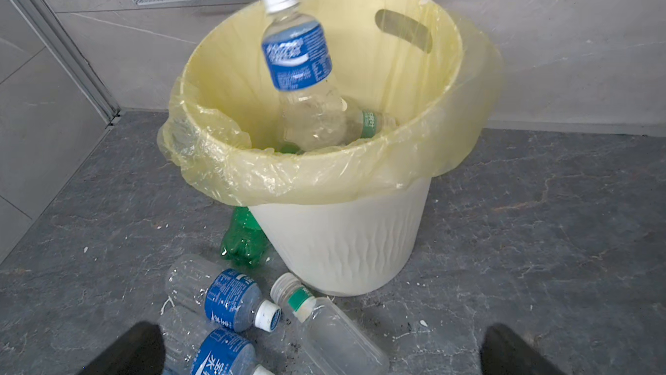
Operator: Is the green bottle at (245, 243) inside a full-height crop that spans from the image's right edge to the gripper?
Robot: No
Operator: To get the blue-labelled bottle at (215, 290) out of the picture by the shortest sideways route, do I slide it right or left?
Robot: Left
